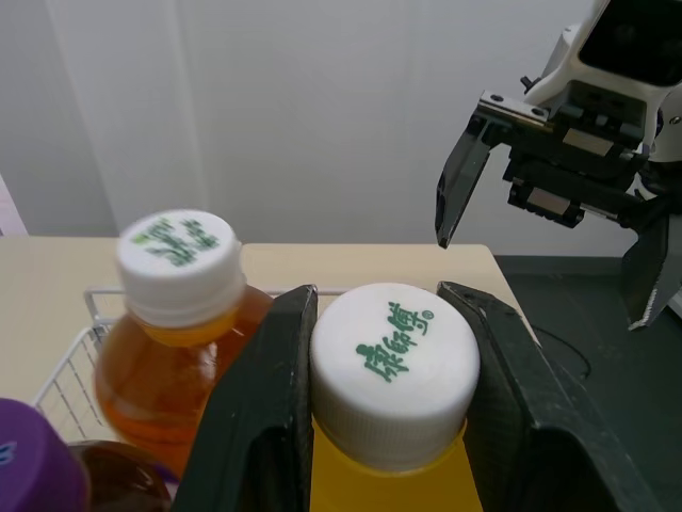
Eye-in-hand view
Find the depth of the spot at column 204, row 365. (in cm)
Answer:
11.1 centimeters from the camera.
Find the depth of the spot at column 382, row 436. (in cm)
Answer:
6.9 centimeters from the camera.
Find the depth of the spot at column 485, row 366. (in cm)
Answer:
7.1 centimeters from the camera.
